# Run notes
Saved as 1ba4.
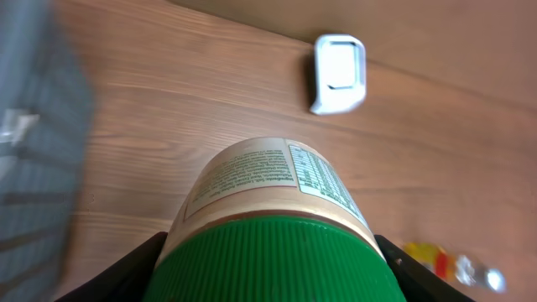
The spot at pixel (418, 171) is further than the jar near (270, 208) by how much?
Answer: ~0.523 meters
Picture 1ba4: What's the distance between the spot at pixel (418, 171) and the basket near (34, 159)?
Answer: ~0.640 meters
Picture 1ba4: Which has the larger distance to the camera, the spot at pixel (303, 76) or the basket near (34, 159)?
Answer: the spot at pixel (303, 76)
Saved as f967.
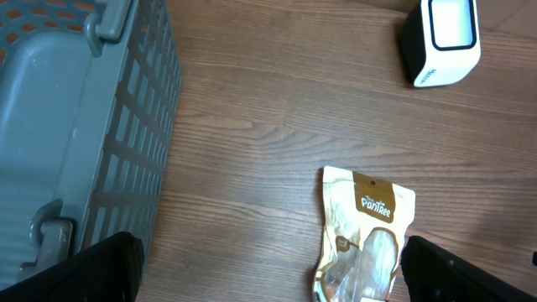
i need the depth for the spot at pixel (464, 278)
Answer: ~0.067 meters
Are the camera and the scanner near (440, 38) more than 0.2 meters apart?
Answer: yes
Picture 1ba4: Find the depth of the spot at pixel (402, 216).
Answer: ~0.561 meters
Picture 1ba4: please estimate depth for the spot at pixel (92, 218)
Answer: ~0.404 meters
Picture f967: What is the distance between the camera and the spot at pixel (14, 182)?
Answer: ~0.356 meters
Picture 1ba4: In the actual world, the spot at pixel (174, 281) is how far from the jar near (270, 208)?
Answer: ~0.027 meters
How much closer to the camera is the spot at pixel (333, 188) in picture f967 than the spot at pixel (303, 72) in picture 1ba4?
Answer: 0.169 meters
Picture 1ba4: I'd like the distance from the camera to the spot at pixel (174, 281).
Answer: ~0.058 meters
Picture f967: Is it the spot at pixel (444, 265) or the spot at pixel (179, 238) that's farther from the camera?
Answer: the spot at pixel (179, 238)
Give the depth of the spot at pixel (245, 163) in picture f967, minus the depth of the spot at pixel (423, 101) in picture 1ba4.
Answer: -0.225 meters
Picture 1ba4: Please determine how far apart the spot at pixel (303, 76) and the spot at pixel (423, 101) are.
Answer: ~0.305 meters
